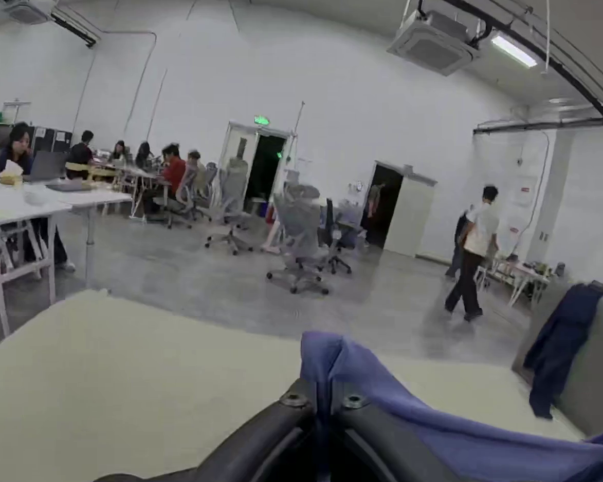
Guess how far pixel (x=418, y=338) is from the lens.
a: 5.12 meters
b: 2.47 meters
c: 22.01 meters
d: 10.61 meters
b
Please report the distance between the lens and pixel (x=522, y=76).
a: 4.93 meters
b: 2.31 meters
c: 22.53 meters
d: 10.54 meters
a
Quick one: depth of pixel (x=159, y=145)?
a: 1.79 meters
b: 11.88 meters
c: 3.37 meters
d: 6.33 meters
d
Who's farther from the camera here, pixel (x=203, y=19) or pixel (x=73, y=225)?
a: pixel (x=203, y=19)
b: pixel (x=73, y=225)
a
